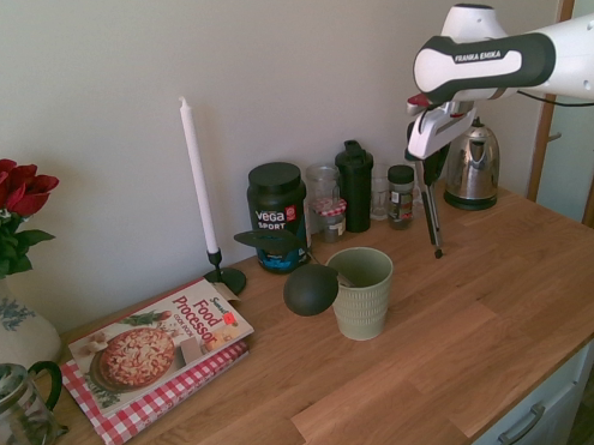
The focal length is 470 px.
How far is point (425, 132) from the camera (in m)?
0.834
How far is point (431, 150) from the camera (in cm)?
87.1
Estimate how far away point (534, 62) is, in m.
0.559
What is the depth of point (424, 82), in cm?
71.8
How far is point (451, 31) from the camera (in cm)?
78.6
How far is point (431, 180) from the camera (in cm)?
96.9
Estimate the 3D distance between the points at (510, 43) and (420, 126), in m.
0.263
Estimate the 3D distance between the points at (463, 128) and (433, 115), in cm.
13.6
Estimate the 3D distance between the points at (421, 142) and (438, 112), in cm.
6.6
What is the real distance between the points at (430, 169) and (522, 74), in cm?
39.3
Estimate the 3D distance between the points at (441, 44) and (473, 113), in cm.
28.8
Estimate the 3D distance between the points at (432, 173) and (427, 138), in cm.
13.3
